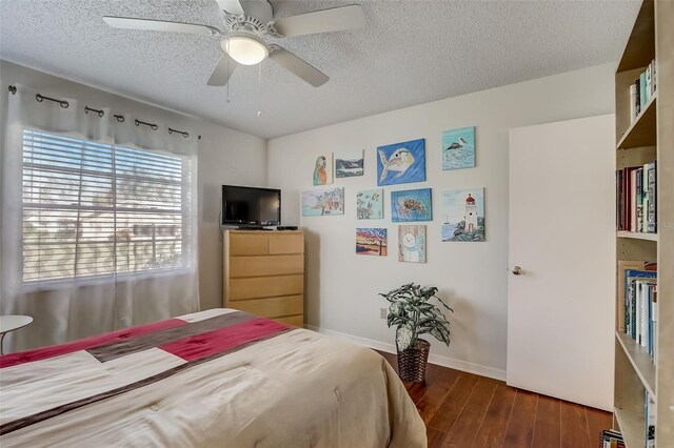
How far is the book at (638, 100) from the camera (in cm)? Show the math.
Endpoints: (638, 78), (638, 114)
Actual size ~ 14.6 cm
Size in the image = 114 - 78 = 36 px
Focal length ~ 300 px
Distance = focal length * actual size / size in the image = 300 * 14.6 / 36 = 121.7 cm
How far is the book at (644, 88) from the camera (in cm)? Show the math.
Endpoints: (642, 72), (644, 107)
Actual size ~ 13.7 cm
Size in the image = sqrt((644 - 642)**2 + (107 - 72)**2) = 35 px
Distance = focal length * actual size / size in the image = 300 * 13.7 / 35 = 117.4 cm
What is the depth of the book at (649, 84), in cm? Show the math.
Endpoints: (654, 59), (646, 103)
Actual size ~ 16.0 cm
Size in the image = sqrt((654 - 646)**2 + (103 - 59)**2) = 45 px
Distance = focal length * actual size / size in the image = 300 * 16.0 / 45 = 106.7 cm
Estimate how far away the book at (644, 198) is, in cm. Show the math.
Endpoints: (644, 164), (642, 232)
Actual size ~ 25.3 cm
Size in the image = sqrt((644 - 642)**2 + (232 - 164)**2) = 68 px
Distance = focal length * actual size / size in the image = 300 * 25.3 / 68 = 111.6 cm
